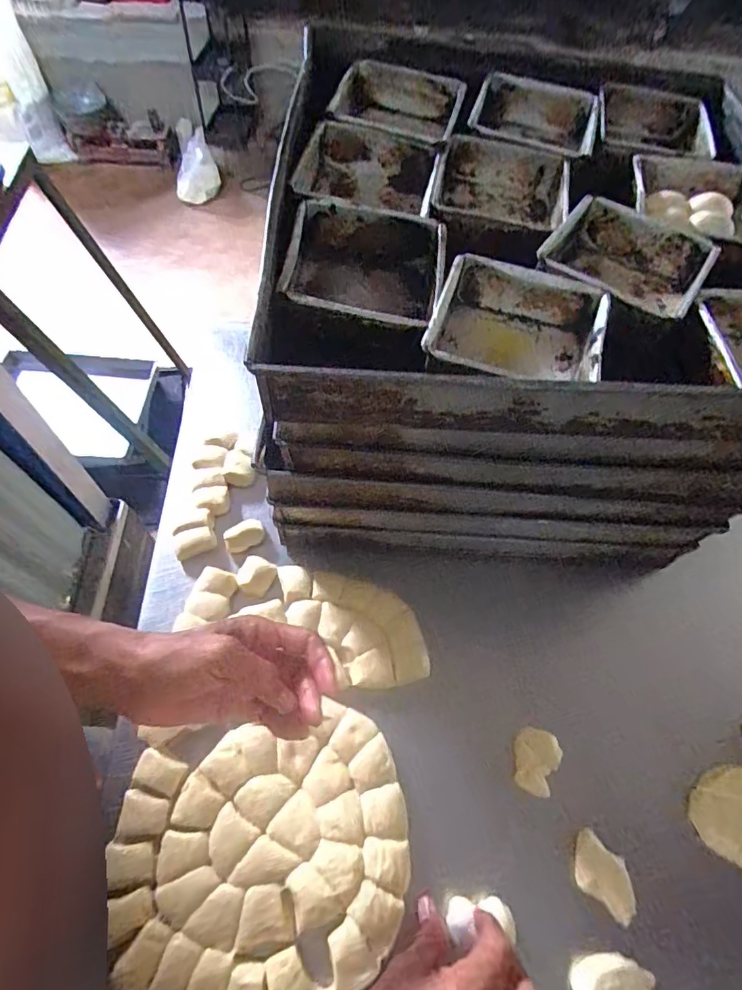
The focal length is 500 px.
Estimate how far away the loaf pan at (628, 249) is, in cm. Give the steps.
Edges: (560, 225), (701, 287)
True span ≈ 13.1 cm
Apparent span = sqrt((701 - 560)^2 + (287 - 225)^2) = 154 px
Depth = focal length * true span / apparent span = 500 * 13.1 / 154 = 42.5 cm
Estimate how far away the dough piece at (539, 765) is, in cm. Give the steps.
Edges: (537, 728), (538, 798)
True span ≈ 6.5 cm
Apparent span = sqrt((538 - 537)^2 + (798 - 728)^2) = 70 px
Depth = focal length * true span / apparent span = 500 * 6.5 / 70 = 46.4 cm
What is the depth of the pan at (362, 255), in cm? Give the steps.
Edges: (289, 244), (443, 283)
True span ≈ 12.8 cm
Apparent span = sqrt((443 - 289)^2 + (283 - 244)^2) = 159 px
Depth = focal length * true span / apparent span = 500 * 12.8 / 159 = 40.3 cm
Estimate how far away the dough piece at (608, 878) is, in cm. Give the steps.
Edges: (584, 828), (627, 927)
True span ≈ 9.0 cm
Apparent span = sqrt((627 - 584)^2 + (927 - 828)^2) = 108 px
Depth = focal length * true span / apparent span = 500 * 9.0 / 108 = 41.7 cm
